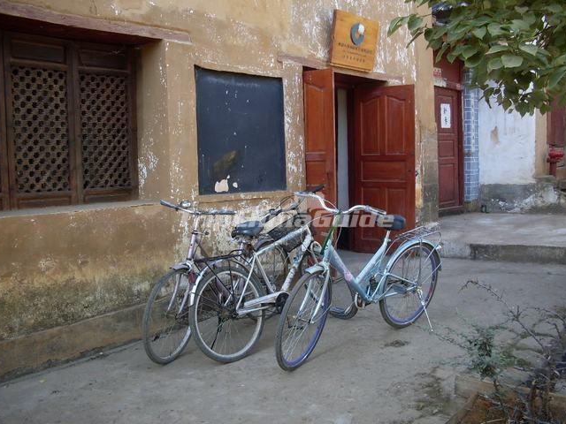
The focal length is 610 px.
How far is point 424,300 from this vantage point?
204 inches

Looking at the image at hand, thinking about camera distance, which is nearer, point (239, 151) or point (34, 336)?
point (34, 336)

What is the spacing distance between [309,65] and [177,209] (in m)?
2.83

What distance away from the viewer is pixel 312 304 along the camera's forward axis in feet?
14.1

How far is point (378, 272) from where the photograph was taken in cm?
474

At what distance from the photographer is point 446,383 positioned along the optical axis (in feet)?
12.6

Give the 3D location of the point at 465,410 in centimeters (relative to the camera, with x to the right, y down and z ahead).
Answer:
(91, 99, 303)

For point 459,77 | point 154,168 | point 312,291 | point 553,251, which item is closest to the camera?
point 312,291

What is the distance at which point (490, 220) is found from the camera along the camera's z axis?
9793 mm

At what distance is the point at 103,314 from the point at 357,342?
1.99 m

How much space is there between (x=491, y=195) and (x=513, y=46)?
8501mm

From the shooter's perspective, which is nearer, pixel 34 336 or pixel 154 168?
pixel 34 336

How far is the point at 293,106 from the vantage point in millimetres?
6355

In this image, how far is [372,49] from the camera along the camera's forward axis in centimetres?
737

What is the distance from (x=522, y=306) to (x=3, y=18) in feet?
15.9

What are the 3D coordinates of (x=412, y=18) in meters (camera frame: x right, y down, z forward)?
(0.67, -1.00, 3.16)

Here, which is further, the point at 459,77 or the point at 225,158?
the point at 459,77

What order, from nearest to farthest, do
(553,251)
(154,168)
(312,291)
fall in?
(312,291) → (154,168) → (553,251)

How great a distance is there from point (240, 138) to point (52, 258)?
2.17 metres

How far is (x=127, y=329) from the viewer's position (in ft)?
16.0

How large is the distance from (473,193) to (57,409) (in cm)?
886

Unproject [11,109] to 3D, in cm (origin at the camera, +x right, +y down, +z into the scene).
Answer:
(-199, -75, 448)

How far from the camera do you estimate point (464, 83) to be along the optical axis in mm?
10693
